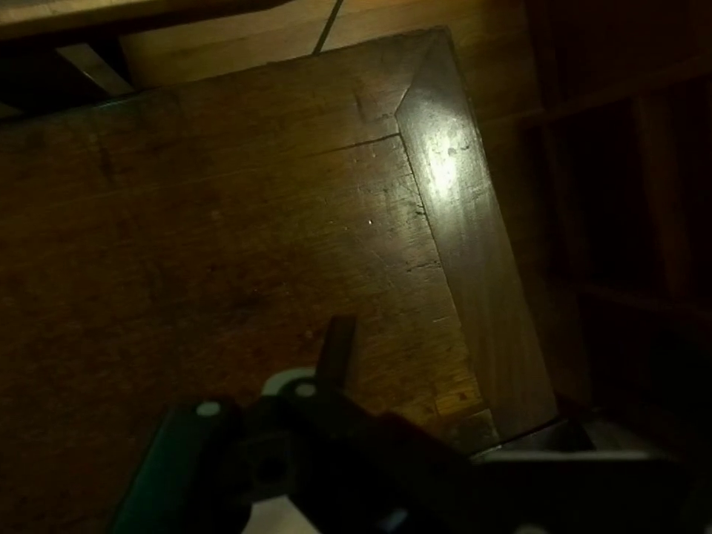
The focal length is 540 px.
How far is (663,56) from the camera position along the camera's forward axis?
85.7 centimetres

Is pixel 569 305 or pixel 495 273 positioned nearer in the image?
pixel 495 273

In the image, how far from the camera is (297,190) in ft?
1.349

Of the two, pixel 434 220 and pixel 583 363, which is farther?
pixel 583 363

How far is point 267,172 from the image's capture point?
40.8 centimetres

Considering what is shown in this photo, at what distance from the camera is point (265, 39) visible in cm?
114.6

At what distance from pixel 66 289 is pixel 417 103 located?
0.938 feet

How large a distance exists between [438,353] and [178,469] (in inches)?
13.58

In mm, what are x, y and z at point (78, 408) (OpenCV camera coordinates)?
(-187, 96, 387)

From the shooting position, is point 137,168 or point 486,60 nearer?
point 137,168

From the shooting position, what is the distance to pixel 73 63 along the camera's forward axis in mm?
570

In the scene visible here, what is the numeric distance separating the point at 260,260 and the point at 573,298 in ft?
3.587

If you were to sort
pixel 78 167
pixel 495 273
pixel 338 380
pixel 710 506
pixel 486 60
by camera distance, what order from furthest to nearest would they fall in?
1. pixel 486 60
2. pixel 495 273
3. pixel 78 167
4. pixel 338 380
5. pixel 710 506

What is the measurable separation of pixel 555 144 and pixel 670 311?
0.448m

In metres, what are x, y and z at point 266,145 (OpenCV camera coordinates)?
(-0.065, -0.089, 0.409)

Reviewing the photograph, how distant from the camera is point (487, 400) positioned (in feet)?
1.410

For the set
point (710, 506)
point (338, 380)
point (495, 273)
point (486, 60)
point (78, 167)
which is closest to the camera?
point (710, 506)

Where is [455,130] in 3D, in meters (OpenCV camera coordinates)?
(0.080, -0.109, 0.432)

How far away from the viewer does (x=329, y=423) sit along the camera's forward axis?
105 mm

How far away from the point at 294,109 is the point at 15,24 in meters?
0.200

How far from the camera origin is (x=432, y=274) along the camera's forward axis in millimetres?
425

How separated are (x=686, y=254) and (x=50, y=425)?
938mm

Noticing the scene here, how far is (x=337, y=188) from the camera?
16.36 inches
